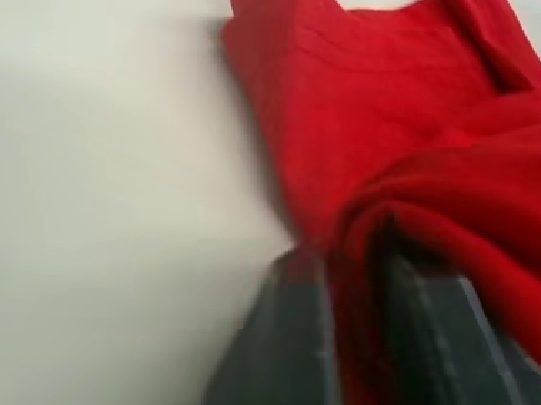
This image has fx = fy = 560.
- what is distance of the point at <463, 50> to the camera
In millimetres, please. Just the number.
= 199
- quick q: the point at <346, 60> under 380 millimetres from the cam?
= yes
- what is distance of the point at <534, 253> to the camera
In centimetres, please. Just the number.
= 7.9
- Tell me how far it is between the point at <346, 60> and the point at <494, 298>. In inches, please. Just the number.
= 4.1
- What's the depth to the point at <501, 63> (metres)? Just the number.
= 0.198
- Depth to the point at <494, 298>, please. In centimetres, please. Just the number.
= 7.2
